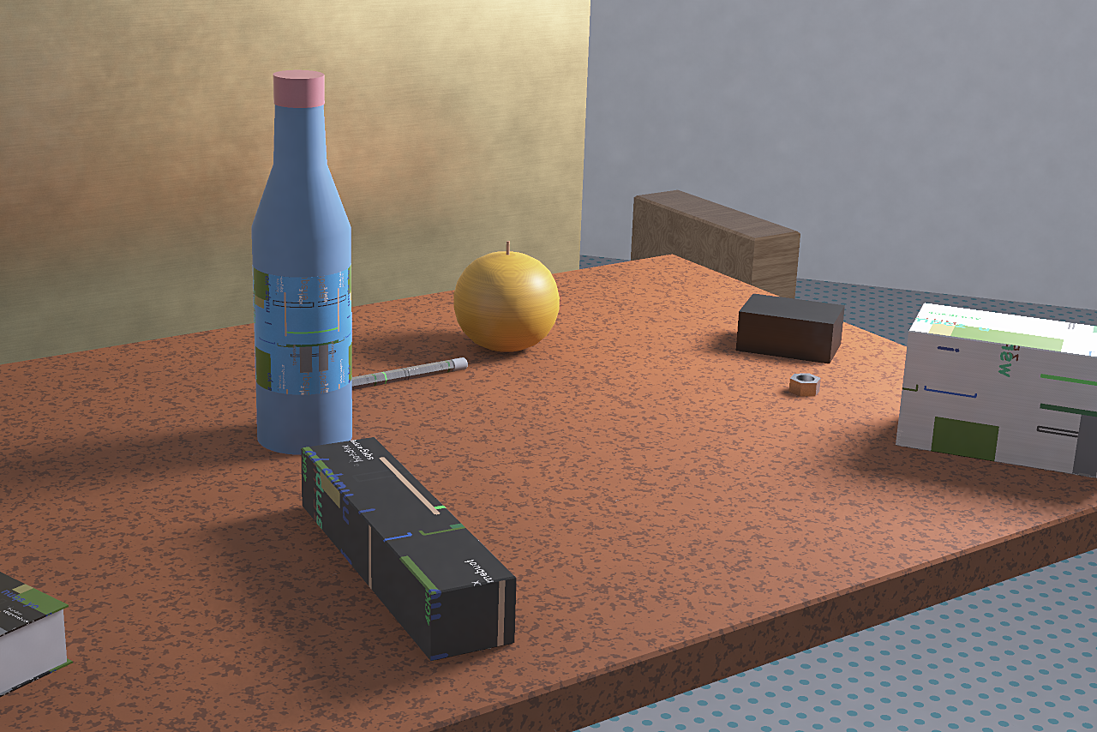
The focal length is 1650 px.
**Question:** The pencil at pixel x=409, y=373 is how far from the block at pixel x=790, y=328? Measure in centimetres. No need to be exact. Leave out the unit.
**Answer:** 29

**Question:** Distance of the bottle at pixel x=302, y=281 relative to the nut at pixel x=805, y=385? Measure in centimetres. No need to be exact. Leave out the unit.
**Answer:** 37

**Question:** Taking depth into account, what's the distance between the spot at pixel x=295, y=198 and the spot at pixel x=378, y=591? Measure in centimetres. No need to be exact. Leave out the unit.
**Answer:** 26

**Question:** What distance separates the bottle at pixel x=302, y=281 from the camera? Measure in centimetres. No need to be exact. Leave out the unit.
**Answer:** 99

